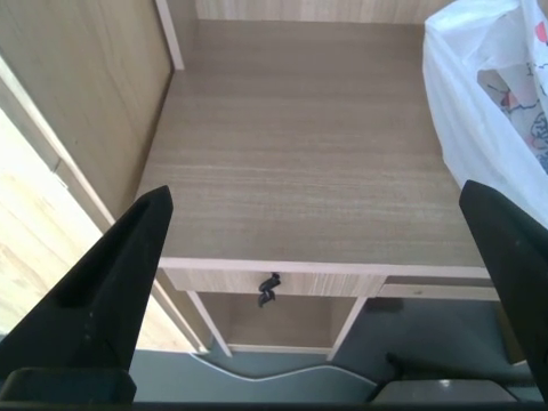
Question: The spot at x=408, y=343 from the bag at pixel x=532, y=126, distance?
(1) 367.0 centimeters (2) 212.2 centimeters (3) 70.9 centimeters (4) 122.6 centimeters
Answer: 3

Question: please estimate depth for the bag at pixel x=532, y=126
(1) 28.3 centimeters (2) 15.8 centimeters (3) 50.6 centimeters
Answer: 3

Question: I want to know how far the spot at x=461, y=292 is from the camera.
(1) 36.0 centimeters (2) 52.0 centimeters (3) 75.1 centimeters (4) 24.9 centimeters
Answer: 2

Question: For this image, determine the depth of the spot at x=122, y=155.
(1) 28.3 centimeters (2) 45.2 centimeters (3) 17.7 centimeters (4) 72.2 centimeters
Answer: 2

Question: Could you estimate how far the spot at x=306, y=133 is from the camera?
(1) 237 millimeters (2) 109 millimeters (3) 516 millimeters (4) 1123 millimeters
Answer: 3

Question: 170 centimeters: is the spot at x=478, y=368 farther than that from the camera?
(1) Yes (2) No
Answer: 2

